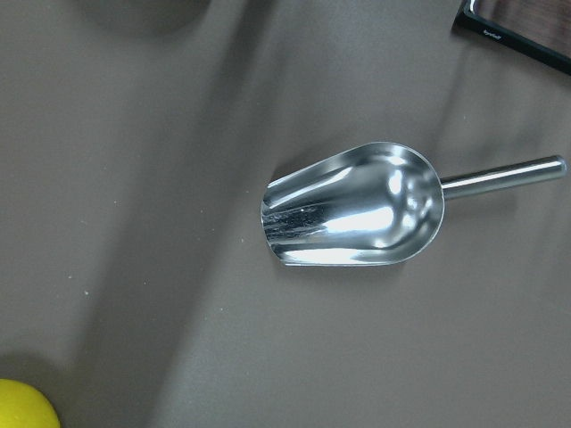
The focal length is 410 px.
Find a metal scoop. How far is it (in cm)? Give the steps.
Pixel: (366, 205)
Endpoints: (413, 150), (413, 255)
Size in the image = 255 − 150 = 105 px
Actual size ≈ 8.4 cm
Depth = focal length × actual size / size in the image = 410 × 8.4 / 105 = 32.8 cm
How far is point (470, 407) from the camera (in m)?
0.37
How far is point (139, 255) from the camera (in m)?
0.36
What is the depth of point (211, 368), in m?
0.36
